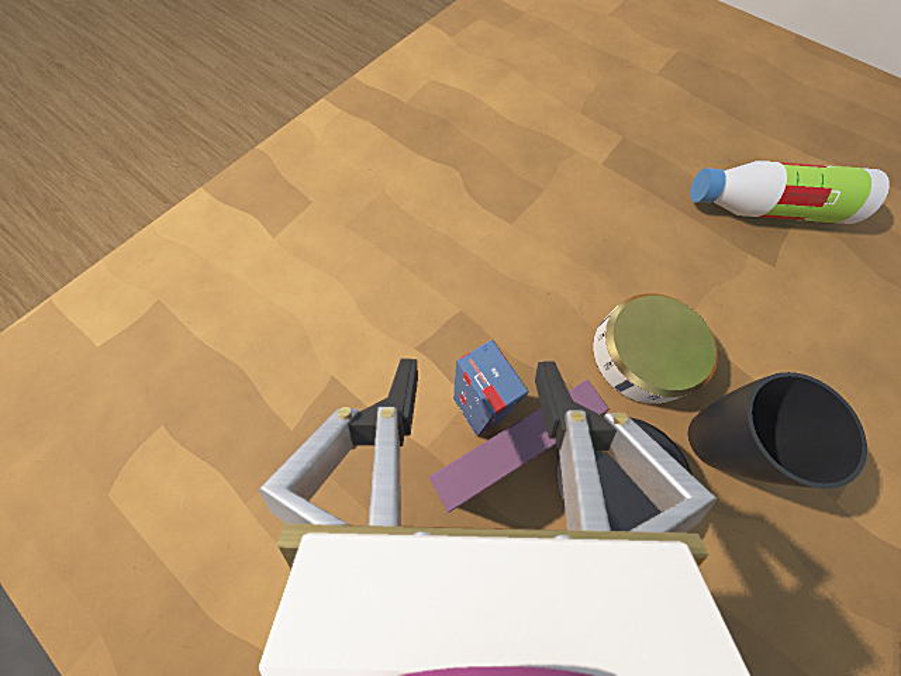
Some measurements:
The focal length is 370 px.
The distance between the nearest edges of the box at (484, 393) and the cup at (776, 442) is 0.14 m.
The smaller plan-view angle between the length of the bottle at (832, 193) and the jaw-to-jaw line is 4°.
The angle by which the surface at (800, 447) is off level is 82°.
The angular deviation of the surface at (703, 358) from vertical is 90°.
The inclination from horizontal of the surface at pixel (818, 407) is 86°.
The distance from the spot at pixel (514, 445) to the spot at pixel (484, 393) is 0.05 m.
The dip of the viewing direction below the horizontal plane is 69°.
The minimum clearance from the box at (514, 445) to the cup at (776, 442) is 0.08 m.
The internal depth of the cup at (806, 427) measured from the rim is 0.07 m.
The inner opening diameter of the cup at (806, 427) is 0.06 m.
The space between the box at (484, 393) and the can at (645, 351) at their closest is 0.09 m.
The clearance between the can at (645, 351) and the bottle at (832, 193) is 0.12 m.
